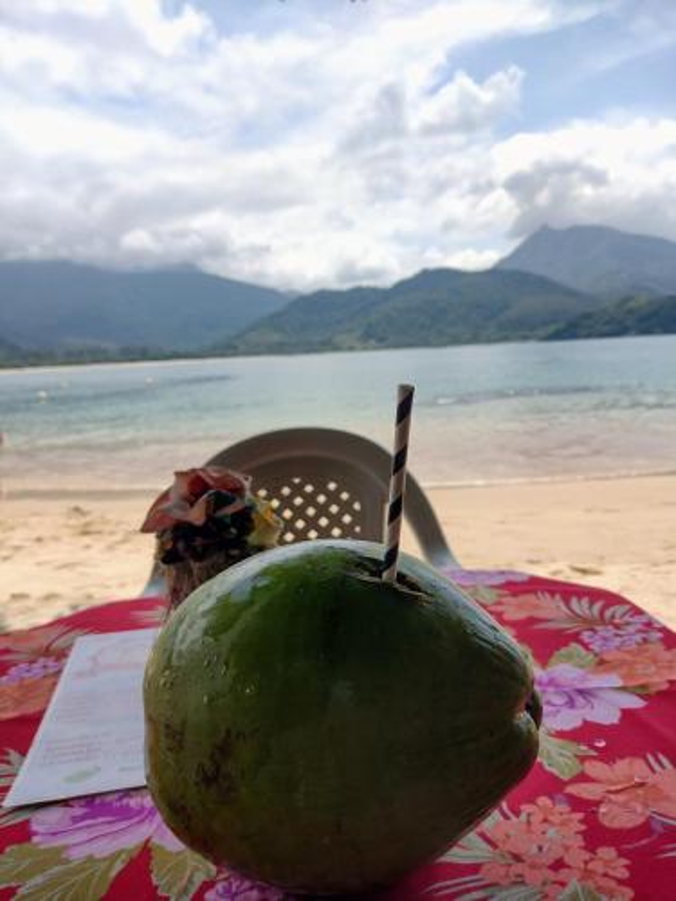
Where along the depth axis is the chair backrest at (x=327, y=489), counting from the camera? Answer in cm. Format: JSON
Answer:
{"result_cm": 164.8}
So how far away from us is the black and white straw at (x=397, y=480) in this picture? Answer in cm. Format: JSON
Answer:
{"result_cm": 67.8}
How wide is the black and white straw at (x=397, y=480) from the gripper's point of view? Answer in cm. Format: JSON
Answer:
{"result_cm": 0.8}
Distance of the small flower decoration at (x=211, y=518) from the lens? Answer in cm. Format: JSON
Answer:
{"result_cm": 94.0}
